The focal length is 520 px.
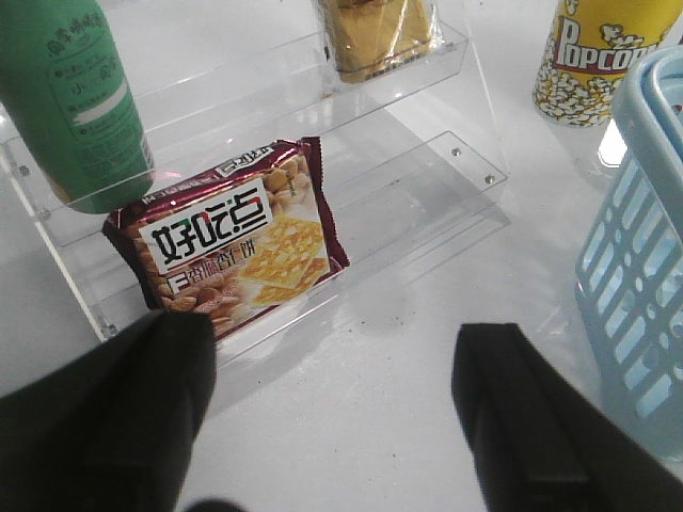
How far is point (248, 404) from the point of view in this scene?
14.43 inches

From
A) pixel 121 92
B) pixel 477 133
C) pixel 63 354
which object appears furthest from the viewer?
pixel 477 133

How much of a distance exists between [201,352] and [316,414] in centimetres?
28.3

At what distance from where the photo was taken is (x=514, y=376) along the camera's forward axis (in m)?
0.090

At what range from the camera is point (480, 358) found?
96mm

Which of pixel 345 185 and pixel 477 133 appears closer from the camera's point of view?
pixel 345 185

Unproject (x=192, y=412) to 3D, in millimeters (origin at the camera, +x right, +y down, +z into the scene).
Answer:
(-27, 32, 94)

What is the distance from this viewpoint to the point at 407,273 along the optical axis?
0.440 meters

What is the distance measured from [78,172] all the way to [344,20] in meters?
0.213

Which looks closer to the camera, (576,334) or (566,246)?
(576,334)

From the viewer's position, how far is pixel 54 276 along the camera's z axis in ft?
1.406

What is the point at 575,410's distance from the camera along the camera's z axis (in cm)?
8.1

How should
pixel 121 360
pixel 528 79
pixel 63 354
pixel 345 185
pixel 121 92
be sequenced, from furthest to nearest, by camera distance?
pixel 528 79, pixel 345 185, pixel 63 354, pixel 121 92, pixel 121 360

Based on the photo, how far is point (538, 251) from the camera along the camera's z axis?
0.458 m

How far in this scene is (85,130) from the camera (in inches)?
11.42

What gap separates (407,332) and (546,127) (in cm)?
29.8

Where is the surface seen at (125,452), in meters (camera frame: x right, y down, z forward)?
(-0.030, 0.030, 0.073)

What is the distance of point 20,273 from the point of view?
1.412ft

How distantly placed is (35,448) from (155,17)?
72.2 cm

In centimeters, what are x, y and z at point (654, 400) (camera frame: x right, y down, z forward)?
(19.0, 10.2, 32.1)

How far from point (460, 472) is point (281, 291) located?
0.561ft

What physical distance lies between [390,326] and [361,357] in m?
0.035
